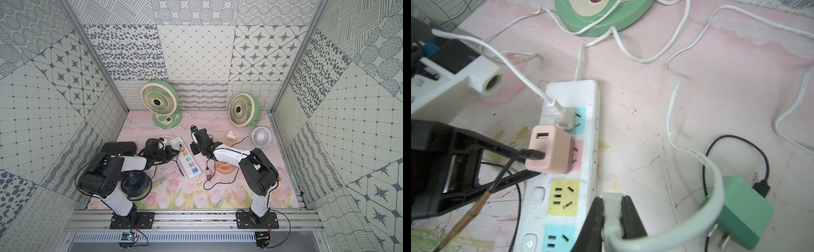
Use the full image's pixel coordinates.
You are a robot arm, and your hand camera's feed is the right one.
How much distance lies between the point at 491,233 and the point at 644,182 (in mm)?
205

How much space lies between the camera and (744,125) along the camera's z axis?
0.183 m

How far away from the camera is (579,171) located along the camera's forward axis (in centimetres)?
16.4

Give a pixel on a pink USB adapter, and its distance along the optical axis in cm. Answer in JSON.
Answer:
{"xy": [550, 152], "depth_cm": 12.9}

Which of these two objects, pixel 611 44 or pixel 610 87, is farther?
pixel 611 44

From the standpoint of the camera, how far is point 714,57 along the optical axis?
0.738 feet

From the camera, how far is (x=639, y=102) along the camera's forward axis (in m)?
0.215

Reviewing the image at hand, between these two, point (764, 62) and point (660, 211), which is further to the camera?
point (764, 62)

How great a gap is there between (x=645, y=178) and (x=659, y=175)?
1.8 centimetres

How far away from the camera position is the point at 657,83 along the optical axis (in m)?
0.222

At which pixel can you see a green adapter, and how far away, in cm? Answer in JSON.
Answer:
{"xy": [737, 213], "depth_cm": 13.1}

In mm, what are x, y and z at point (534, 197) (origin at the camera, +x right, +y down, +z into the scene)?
(-85, 77, 160)

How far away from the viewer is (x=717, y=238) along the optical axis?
149mm

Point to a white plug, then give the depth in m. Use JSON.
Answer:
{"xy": [613, 207], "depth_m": 0.082}

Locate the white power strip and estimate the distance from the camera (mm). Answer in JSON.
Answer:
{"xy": [593, 130], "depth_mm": 180}

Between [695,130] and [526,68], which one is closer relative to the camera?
[695,130]

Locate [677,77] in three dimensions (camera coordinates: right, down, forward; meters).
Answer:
(0.105, -0.068, 0.222)

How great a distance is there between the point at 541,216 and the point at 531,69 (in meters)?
0.234

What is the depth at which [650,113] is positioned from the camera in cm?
20.7

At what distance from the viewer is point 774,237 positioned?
0.144m

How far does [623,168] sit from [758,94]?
210 millimetres
